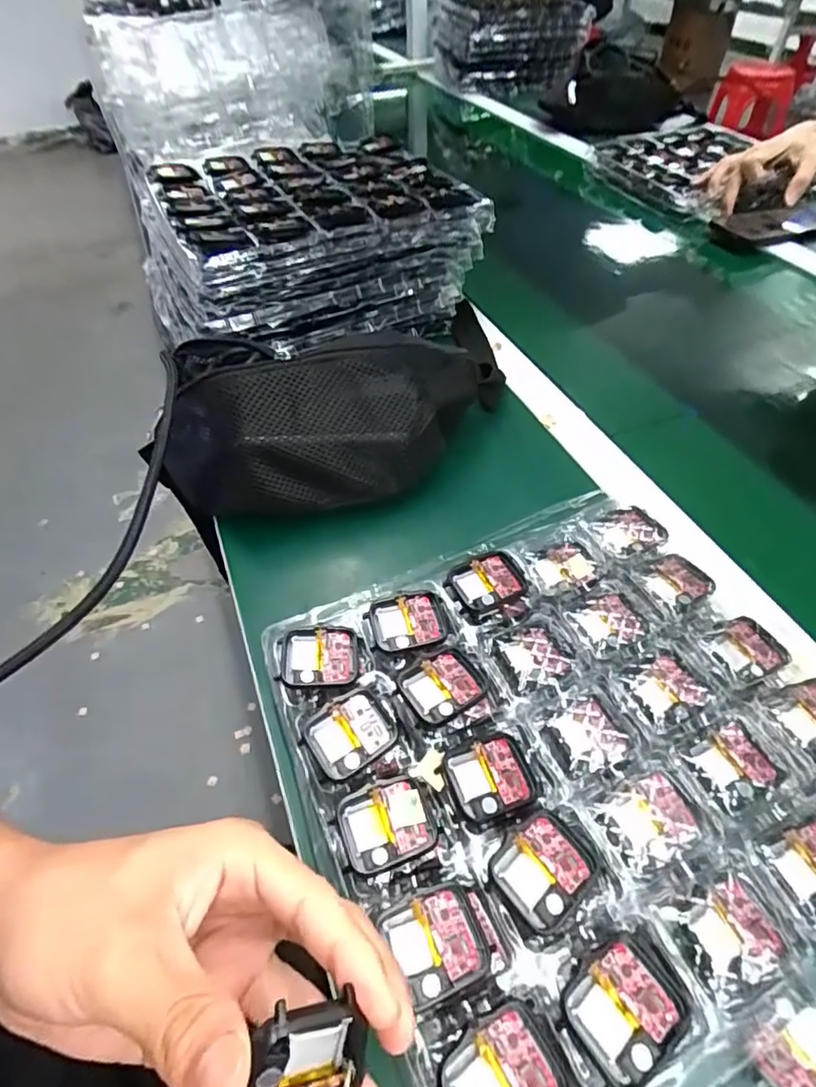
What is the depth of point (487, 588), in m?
0.346
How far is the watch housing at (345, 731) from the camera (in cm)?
29.4
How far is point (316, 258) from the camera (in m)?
0.536
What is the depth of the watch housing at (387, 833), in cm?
26.7
